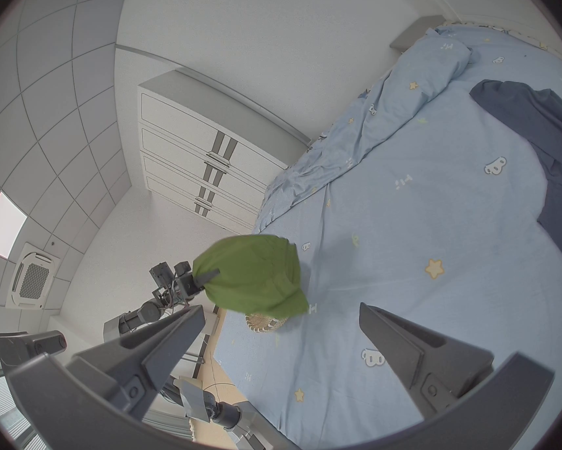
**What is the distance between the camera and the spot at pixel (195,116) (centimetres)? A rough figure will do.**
112

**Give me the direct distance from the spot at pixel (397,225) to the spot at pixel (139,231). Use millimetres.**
4048

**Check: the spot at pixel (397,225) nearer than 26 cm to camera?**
Nope.

